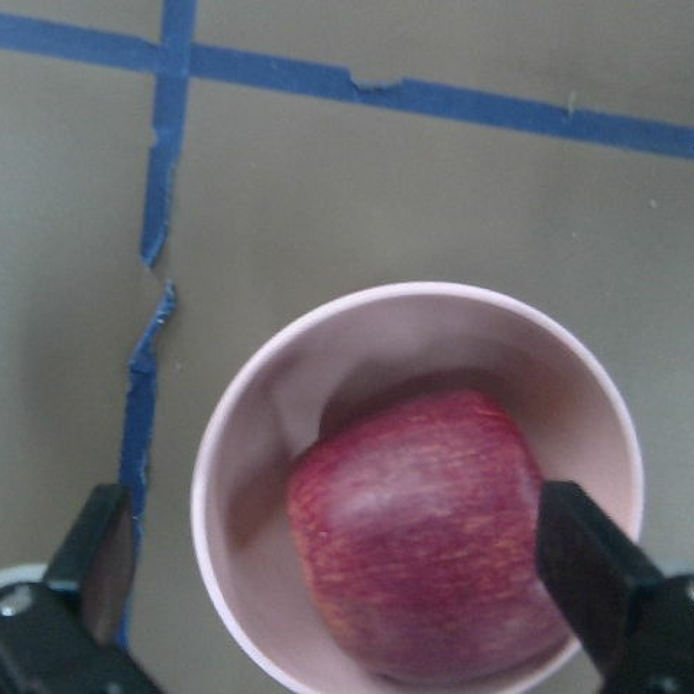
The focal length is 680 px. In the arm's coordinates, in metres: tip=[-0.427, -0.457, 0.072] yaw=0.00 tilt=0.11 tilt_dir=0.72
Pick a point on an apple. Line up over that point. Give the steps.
Apple: at (414, 499)
Spot straight below the gripper: (321, 477)
Error right in the image: about 0.023 m
Error up in the image: about -0.004 m
Image right, in the arm's axes = (cos(yaw), sin(yaw)) = (cos(0.00), sin(0.00)) = (1.000, 0.000)
Image up, in the arm's axes = (-sin(yaw), cos(yaw)) = (0.000, 1.000)
Move = error right * image right + error up * image up = 0.023 * (1.000, 0.000) + (-0.004) * (0.000, 1.000) = (0.023, -0.004) m
Target = tip + move = (-0.427, -0.457) + (0.023, -0.004) = (-0.404, -0.461) m
Length of the move = sqrt(0.023^2 + (-0.004)^2) = 0.023 m
Lined up already (within 0.02 m)? 0.023 >= 0.02, so no
